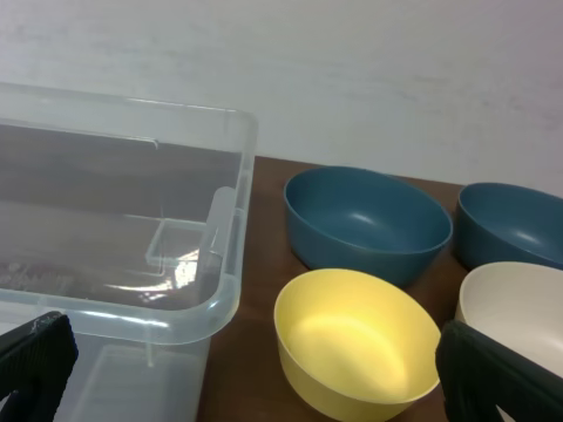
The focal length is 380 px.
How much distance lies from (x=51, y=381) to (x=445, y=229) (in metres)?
0.37

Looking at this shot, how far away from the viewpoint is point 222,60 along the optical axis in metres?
0.54

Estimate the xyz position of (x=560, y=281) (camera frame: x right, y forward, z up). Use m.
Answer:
(0.232, 0.337, -0.059)

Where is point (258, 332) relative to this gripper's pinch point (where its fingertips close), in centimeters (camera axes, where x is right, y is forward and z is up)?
(-1.1, 22.0, -6.6)

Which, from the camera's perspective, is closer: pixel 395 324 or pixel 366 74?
pixel 395 324

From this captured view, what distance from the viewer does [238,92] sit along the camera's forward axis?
56.5 centimetres

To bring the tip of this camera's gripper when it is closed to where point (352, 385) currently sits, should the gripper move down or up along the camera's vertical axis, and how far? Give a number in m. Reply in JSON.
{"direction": "down", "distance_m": 0.094}

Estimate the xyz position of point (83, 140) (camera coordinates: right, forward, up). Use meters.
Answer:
(-0.199, 0.366, 0.071)

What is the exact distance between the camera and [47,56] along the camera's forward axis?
0.54m

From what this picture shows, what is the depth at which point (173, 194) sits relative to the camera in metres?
0.40

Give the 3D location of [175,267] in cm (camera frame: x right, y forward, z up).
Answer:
(-10.2, 35.9, -5.5)

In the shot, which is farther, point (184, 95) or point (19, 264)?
point (184, 95)

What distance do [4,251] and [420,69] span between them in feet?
1.84

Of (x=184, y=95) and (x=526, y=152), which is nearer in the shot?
(x=184, y=95)

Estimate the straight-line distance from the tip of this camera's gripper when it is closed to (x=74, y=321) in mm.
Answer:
94

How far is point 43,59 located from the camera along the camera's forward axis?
0.54 m

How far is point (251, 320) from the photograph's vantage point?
32.4 centimetres

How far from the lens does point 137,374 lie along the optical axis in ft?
0.86

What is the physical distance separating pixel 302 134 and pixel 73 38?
14.46 inches

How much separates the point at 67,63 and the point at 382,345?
22.43 inches

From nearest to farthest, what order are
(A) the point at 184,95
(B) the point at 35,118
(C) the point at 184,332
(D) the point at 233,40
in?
(C) the point at 184,332
(B) the point at 35,118
(D) the point at 233,40
(A) the point at 184,95

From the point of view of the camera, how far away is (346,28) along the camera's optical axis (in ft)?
1.73

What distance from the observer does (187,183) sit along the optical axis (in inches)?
15.28

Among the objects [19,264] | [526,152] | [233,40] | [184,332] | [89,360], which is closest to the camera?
[184,332]

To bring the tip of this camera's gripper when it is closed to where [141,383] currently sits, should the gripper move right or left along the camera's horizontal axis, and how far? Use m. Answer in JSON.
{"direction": "left", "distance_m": 0.089}

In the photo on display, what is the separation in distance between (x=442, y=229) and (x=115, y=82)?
49.2 cm

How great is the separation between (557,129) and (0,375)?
2.343 feet
